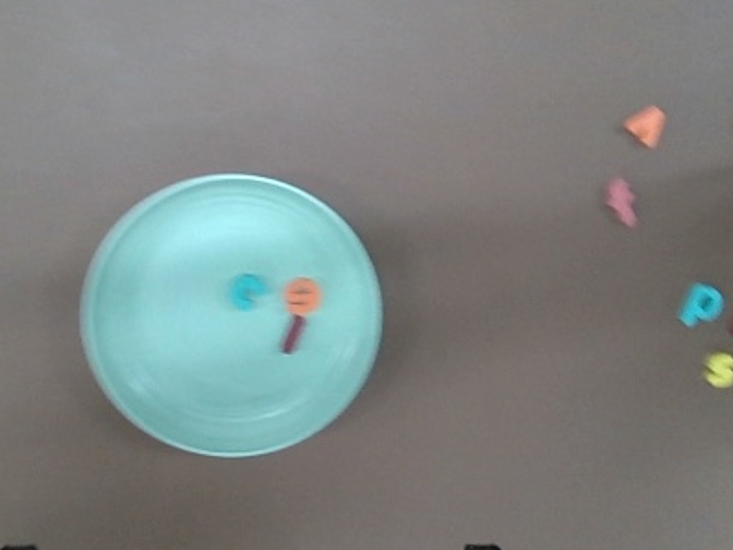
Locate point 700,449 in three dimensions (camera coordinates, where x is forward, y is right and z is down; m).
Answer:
(0.592, 0.265, 0.140)

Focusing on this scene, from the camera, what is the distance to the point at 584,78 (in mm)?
512

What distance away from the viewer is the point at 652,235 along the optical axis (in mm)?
546

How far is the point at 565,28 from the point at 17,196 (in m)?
0.386

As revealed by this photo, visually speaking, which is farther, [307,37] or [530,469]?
[530,469]

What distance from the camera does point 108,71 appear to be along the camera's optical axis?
0.451 metres

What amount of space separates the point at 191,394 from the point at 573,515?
32.1 centimetres

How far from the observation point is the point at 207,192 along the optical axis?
467mm

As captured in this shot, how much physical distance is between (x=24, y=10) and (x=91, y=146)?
0.092 meters

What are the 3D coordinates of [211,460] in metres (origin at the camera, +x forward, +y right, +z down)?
(0.518, -0.115, 0.137)

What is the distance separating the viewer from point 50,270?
0.469m

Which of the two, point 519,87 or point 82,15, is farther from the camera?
point 519,87

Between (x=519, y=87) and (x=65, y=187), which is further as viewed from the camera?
(x=519, y=87)

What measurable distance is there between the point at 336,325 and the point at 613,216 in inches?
8.53

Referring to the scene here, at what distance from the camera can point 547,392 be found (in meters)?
0.557

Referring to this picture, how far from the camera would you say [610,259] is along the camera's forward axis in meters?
0.544

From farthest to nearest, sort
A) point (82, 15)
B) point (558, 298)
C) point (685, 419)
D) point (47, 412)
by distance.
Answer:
point (685, 419) > point (558, 298) > point (47, 412) > point (82, 15)

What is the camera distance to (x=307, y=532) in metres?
0.544

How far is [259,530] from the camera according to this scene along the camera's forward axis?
21.12 inches

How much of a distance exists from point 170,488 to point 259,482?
66mm

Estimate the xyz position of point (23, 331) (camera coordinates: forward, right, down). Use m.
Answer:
(0.473, -0.237, 0.039)

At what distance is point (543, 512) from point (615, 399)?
0.106m

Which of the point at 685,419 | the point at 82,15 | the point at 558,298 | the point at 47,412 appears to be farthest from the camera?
the point at 685,419
